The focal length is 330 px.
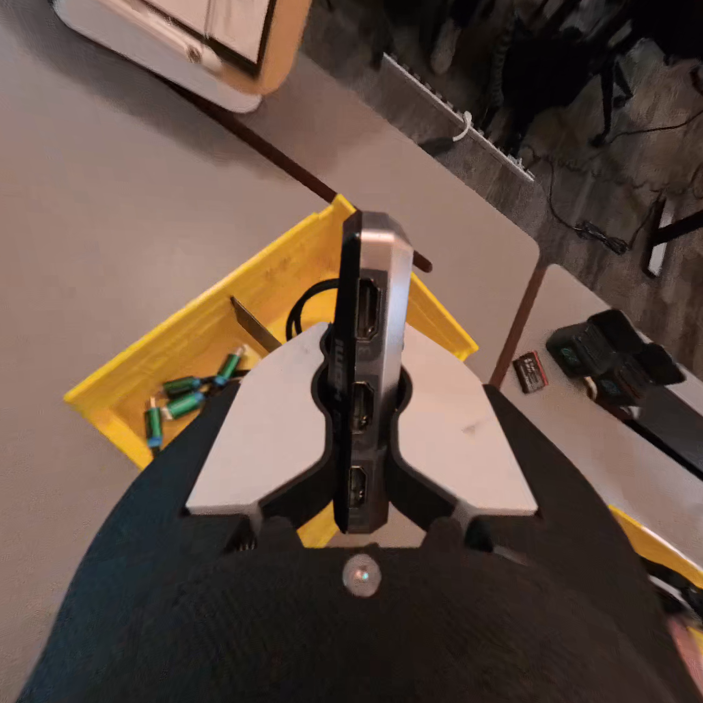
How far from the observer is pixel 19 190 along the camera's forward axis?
332mm

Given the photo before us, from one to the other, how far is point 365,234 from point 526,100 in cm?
201.9

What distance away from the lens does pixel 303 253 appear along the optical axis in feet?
1.161

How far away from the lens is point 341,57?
1365mm

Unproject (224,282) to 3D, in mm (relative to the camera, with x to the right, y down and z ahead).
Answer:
(-104, -58, 272)

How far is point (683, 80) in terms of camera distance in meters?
2.178

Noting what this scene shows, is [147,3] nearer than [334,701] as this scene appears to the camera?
No

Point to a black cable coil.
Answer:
[305,303]

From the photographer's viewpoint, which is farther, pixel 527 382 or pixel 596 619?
pixel 527 382

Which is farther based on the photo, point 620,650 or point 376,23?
point 376,23

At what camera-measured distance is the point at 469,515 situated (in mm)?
62

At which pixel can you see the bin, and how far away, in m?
(208, 328), 0.313 m

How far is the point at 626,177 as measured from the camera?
5.915 ft

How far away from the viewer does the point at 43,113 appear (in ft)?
1.146

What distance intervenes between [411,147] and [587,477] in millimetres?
567

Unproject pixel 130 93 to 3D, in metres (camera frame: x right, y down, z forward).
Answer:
(-0.253, -0.297, 0.379)

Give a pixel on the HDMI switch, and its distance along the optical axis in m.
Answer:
(372,278), 0.079 m

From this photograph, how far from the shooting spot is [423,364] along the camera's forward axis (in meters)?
0.101

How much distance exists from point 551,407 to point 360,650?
0.542m

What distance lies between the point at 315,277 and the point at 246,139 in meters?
0.196
